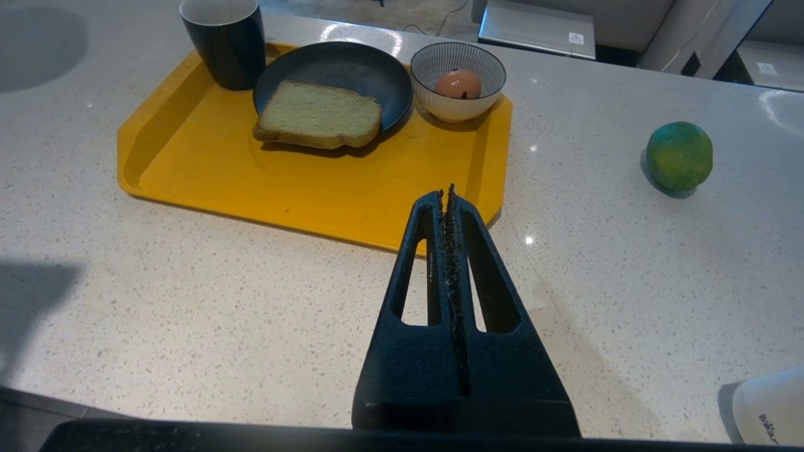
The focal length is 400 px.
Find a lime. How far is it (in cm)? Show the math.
Location: (679, 145)
Opposite edges: (679, 122), (679, 190)
Apparent size = 190 − 122 = 68 px
Physical size ≈ 7.6 cm
Depth = focal length × physical size / apparent size = 400 × 7.6 / 68 = 44.7 cm
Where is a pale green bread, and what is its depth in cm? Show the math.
Location: (319, 117)
Opposite edges: (264, 109), (380, 123)
Apparent size = √((380 − 264)² + (123 − 109)²) = 117 px
Physical size ≈ 13.7 cm
Depth = focal length × physical size / apparent size = 400 × 13.7 / 117 = 46.8 cm
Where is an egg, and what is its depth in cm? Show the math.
Location: (459, 83)
Opposite edges: (436, 84), (480, 84)
Apparent size = 480 − 436 = 44 px
Physical size ≈ 5.5 cm
Depth = focal length × physical size / apparent size = 400 × 5.5 / 44 = 50.0 cm
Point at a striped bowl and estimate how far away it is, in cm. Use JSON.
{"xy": [445, 57], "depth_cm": 51.1}
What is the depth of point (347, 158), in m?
0.469
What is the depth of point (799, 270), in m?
0.411
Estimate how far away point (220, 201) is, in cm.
42.8
